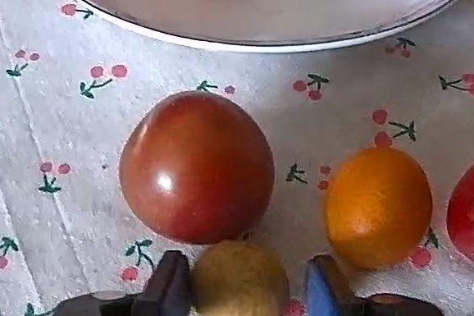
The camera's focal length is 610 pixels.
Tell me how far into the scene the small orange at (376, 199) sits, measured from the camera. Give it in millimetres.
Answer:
160 millimetres
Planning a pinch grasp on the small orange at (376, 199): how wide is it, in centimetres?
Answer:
3.1 centimetres
